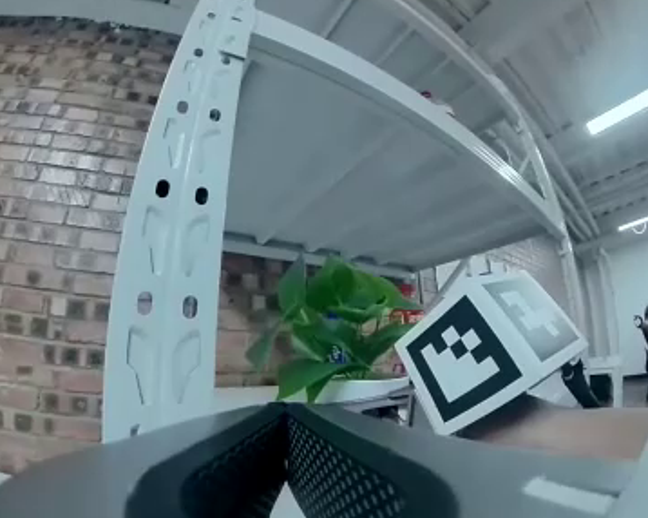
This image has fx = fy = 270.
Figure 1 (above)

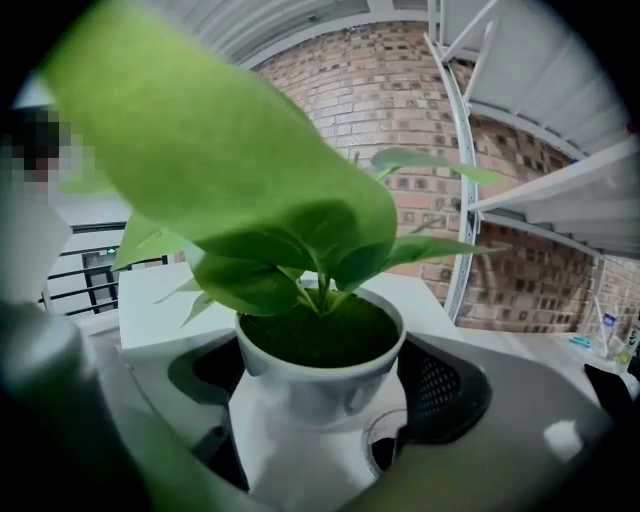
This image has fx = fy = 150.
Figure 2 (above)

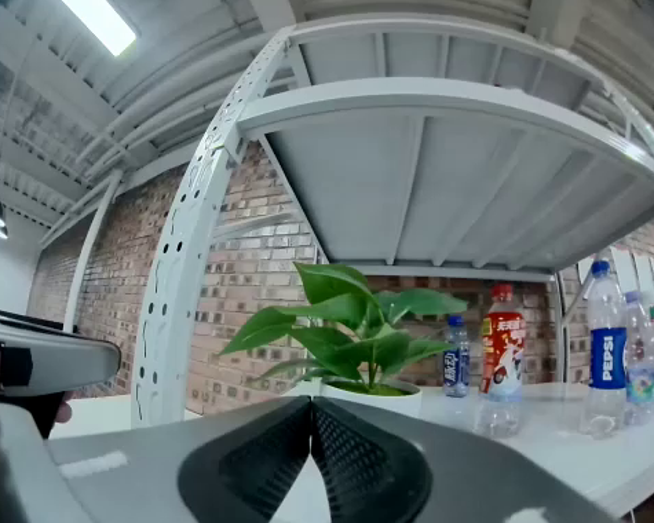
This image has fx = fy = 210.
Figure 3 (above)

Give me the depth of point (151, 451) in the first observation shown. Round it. The depth is 6 centimetres.
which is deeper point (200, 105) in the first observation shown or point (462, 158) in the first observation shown Point (462, 158) in the first observation shown sits farther back.
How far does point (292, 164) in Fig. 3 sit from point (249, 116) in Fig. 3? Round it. That's roughly 12 centimetres.
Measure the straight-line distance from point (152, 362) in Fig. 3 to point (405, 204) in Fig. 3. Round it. About 46 centimetres, straight-line.
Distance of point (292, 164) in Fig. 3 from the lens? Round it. It's about 34 centimetres away.
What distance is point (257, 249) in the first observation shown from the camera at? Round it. 78 centimetres or so.
